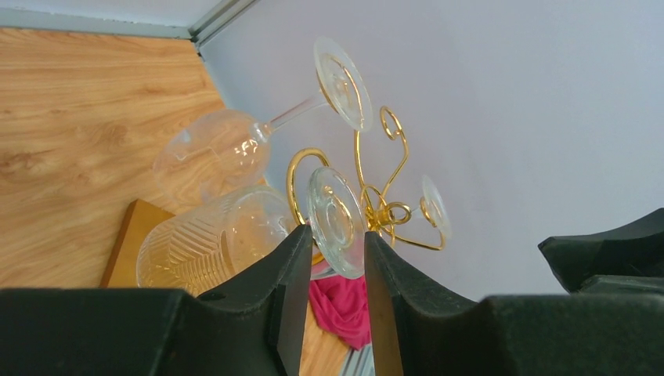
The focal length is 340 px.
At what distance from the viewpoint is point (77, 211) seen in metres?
0.374

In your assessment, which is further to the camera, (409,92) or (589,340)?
(409,92)

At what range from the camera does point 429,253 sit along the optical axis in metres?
0.701

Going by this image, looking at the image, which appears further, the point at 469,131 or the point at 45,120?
the point at 469,131

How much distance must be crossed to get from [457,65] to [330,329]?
0.543 metres

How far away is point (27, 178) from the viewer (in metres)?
0.344

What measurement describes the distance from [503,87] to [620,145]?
199 millimetres

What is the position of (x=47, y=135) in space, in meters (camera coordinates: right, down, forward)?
(-0.324, -0.063, 0.372)

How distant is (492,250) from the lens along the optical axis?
0.654 metres

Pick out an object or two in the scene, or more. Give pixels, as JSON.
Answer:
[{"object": "patterned wine glass", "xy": [203, 243]}]

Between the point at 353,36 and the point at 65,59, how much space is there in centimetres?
42.6

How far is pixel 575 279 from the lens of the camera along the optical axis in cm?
25.2

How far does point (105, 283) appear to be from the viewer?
0.362m

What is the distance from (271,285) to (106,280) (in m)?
0.375

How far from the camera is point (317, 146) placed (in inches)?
27.34

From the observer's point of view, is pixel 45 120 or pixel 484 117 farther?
pixel 484 117

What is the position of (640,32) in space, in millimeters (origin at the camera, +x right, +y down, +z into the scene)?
(422, -222, 467)

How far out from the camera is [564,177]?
1.855ft
